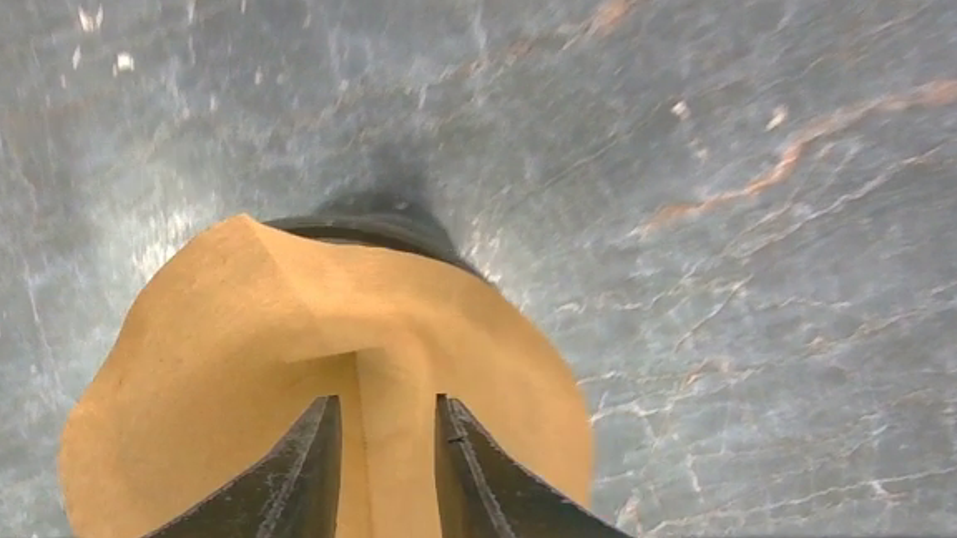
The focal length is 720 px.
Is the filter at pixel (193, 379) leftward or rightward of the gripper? It's left for the filter at pixel (193, 379).
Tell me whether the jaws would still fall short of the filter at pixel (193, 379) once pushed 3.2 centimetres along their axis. No
